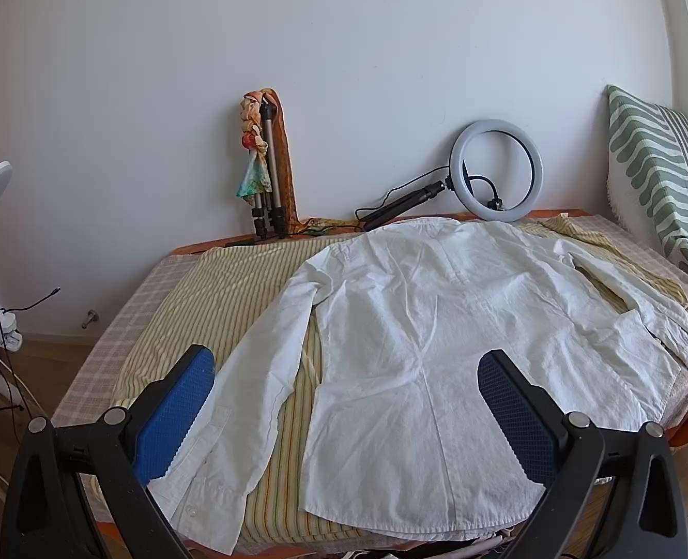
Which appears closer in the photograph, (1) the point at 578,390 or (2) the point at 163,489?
(2) the point at 163,489

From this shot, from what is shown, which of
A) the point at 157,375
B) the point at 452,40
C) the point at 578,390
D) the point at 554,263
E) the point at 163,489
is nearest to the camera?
the point at 163,489

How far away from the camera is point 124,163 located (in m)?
0.615

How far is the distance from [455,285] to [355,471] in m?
0.307

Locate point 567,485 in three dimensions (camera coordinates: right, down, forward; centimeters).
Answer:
(4.5, 4.3, 4.2)

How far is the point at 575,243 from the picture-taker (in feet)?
1.760

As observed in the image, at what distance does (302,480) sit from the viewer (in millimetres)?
225

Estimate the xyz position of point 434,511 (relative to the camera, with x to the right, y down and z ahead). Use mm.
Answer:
(70, 181, 191)

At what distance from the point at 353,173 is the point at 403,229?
187 mm

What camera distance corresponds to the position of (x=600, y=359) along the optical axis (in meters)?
0.274

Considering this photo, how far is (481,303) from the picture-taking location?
401mm

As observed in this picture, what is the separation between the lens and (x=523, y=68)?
1.814ft

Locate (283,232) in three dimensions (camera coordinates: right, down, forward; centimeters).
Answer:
(-13.5, -10.2, 68.7)

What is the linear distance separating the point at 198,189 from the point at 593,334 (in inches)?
31.59

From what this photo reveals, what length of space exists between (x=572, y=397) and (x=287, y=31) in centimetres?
77.6

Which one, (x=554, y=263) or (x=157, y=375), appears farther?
(x=554, y=263)

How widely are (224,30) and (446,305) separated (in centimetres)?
69.4

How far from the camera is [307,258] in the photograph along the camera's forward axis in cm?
58.1

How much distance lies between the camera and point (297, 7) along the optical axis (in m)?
0.478

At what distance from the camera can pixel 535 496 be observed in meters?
0.180

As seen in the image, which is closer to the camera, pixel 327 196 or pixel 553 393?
pixel 553 393

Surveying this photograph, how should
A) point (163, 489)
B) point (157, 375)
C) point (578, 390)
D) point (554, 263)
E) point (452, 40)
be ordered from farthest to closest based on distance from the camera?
point (452, 40)
point (554, 263)
point (157, 375)
point (578, 390)
point (163, 489)

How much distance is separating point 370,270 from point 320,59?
45.3 centimetres
